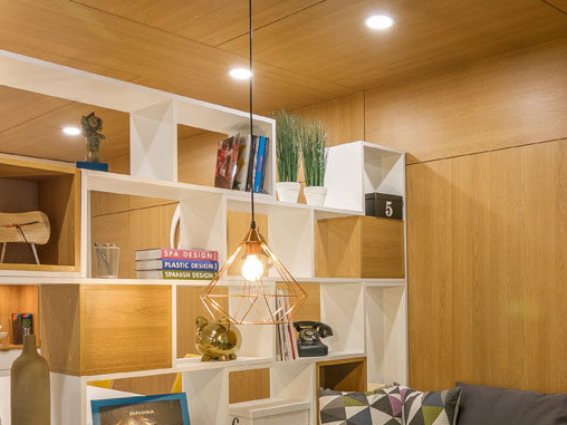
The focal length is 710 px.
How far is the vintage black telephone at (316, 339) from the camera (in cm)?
364.6
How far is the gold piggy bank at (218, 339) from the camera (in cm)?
306.1
